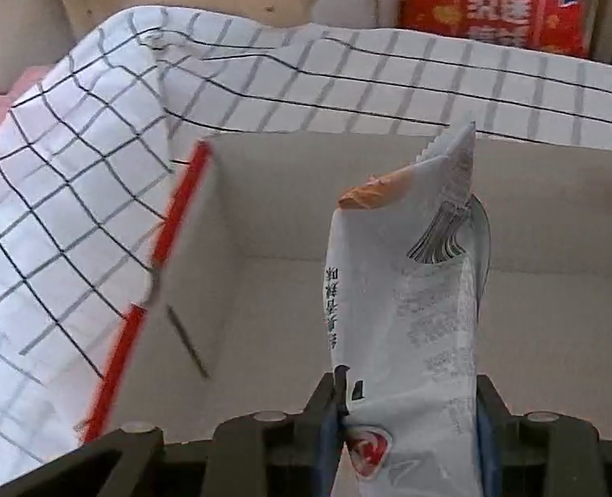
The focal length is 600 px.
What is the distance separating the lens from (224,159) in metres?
0.357

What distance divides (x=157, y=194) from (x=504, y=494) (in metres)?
0.422

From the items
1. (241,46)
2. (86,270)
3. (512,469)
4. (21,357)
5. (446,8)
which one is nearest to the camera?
(512,469)

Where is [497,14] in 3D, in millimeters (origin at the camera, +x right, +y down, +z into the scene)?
(317, -402, 934)

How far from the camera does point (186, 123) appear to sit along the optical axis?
1.730 ft

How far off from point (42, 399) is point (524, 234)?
1.093 feet

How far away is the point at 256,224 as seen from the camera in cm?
39.3

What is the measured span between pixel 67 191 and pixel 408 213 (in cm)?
37.9

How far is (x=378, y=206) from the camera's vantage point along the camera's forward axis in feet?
0.512

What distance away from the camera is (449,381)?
5.14 inches

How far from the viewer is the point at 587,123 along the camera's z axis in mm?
470

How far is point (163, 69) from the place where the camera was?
21.04 inches

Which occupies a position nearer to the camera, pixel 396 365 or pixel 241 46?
pixel 396 365

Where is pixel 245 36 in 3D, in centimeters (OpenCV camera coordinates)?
(-6.9, -22.2, 60.8)

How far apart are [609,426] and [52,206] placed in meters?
0.428

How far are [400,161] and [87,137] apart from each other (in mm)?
297

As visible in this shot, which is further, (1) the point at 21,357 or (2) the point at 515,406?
(1) the point at 21,357

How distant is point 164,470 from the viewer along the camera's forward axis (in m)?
0.093

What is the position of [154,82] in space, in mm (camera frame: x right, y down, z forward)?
(-140, -147, 518)

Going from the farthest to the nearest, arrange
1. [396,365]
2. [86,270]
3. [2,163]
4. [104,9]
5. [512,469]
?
1. [104,9]
2. [2,163]
3. [86,270]
4. [396,365]
5. [512,469]

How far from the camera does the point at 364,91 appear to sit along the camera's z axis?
1.732 feet

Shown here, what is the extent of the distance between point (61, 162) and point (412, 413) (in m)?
0.437

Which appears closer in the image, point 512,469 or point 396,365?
point 512,469
